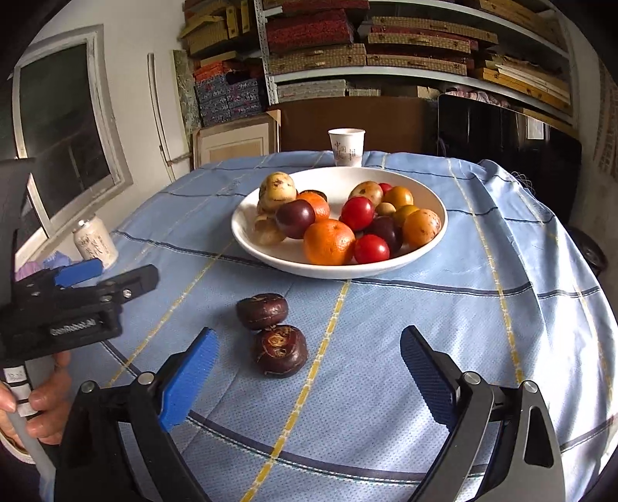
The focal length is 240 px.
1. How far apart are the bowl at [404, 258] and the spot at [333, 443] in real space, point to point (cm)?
14.6
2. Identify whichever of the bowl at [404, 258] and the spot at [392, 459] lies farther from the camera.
bowl at [404, 258]
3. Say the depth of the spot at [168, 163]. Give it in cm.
126.9
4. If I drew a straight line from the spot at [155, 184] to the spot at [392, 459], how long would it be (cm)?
164.7
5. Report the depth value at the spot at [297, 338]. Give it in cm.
15.8
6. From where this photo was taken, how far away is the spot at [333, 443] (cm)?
11.5
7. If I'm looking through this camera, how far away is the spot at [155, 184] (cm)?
122.3
